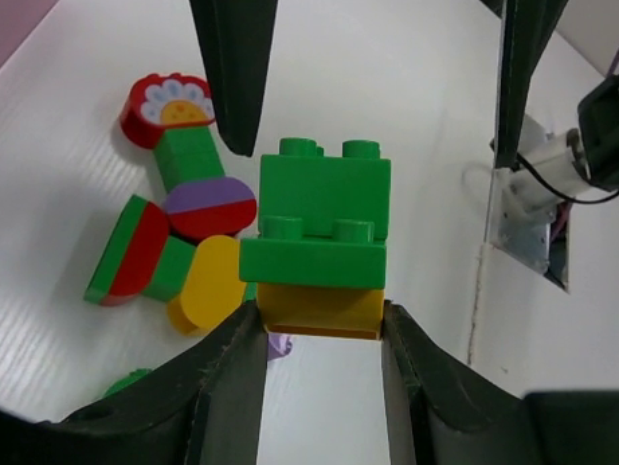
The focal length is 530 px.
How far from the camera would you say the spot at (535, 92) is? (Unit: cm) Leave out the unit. 65.8
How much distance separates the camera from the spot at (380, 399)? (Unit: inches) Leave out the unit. 15.9
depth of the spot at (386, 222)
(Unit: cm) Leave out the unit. 12.3
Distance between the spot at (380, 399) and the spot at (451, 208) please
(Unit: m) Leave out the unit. 0.209
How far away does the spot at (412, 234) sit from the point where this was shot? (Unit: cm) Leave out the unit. 47.8
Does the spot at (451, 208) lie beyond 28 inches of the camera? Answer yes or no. No
